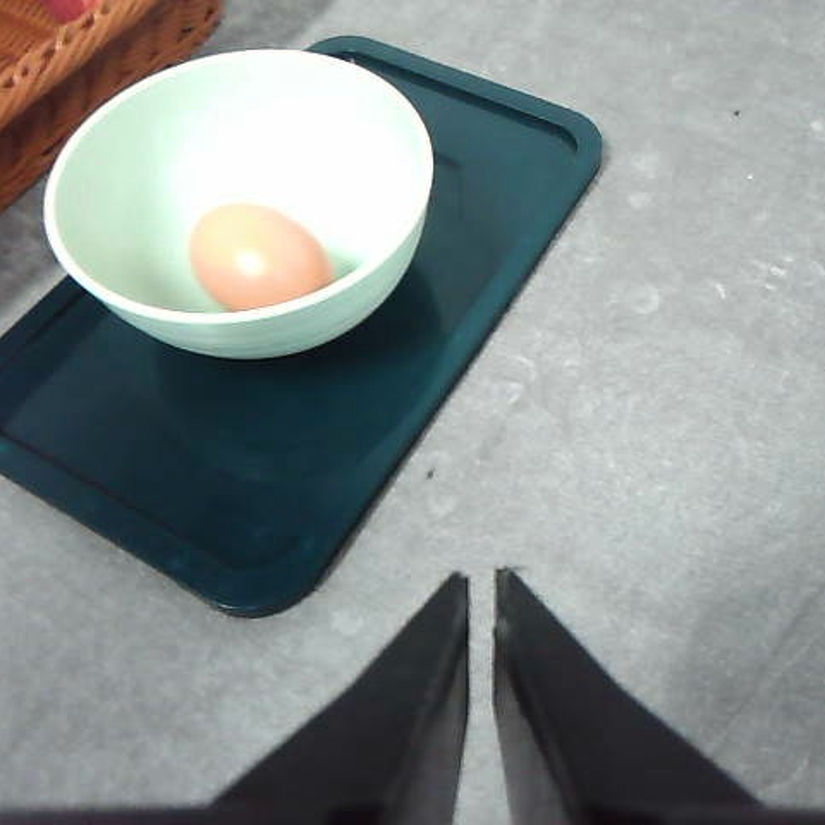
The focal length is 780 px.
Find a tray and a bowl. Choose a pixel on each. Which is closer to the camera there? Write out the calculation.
Tray: pixel (234, 473), depth: about 27.8 cm
Bowl: pixel (299, 133), depth: about 31.1 cm
Compare the depths: 27.8 < 31.1
Closer to the camera: tray
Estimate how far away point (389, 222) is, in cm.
30.1
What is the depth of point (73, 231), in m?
0.255
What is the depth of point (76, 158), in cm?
26.6
